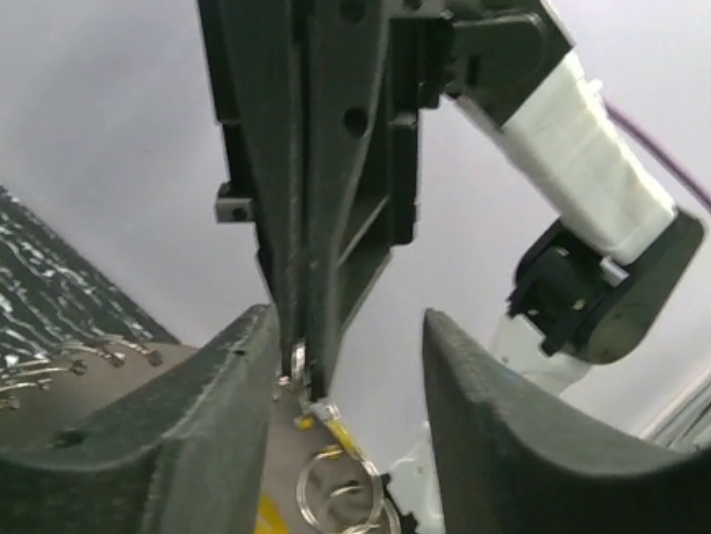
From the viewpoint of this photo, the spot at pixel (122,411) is 8.5 centimeters away.
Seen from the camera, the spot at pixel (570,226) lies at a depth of 43.9 centimeters.
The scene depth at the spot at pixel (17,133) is 84.8 centimeters.
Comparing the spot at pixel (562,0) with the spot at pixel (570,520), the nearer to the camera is the spot at pixel (570,520).
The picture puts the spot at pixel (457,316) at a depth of 84.3 centimeters.
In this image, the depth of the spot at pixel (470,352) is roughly 11.1 centimeters.
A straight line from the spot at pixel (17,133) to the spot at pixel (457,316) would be 63.6 centimeters long.
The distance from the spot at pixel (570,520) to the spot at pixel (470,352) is 6.1 centimeters.
